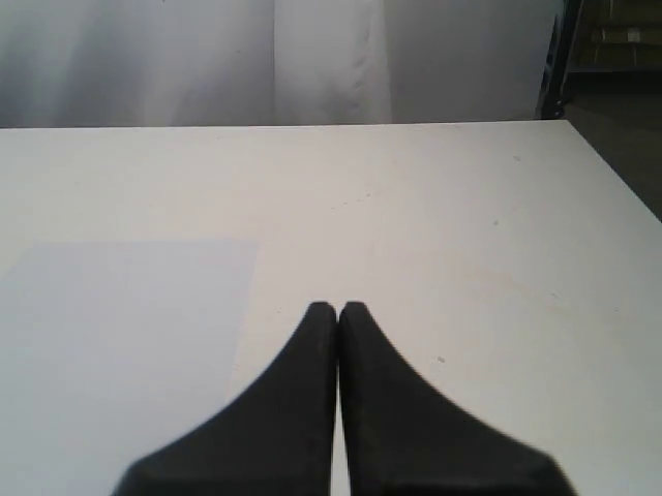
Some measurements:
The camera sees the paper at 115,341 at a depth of 0.36 m.
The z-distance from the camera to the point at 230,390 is 0.33 m.
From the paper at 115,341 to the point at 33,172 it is 0.31 m.
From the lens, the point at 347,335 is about 0.10 m away.
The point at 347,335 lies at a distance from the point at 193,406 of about 0.25 m.
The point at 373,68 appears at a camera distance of 0.72 m.
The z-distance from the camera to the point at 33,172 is 0.57 m.
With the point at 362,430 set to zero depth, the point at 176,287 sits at 0.34 m.
